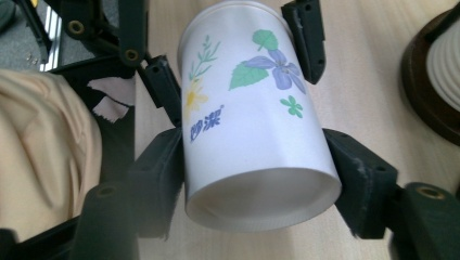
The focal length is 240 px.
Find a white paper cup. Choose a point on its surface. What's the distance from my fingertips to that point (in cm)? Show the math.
Where the fingertips would meet: at (248, 143), depth: about 11.2 cm
White paper cup: at (263, 182), depth: about 6.1 cm
Ahead = object depth - fingertip depth = 6.1 - 11.2 = -5.1 cm
Right of the fingertips: about 0.0 cm
Down from the fingertips: about 0.7 cm
Distance = sqrt(ahead^2 + right^2 + down^2) = sqrt((-5.1)^2 + 0.0^2 + 0.7^2) = 5.1 cm
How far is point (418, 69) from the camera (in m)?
0.16
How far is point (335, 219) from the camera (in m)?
0.15
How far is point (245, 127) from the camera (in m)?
0.06
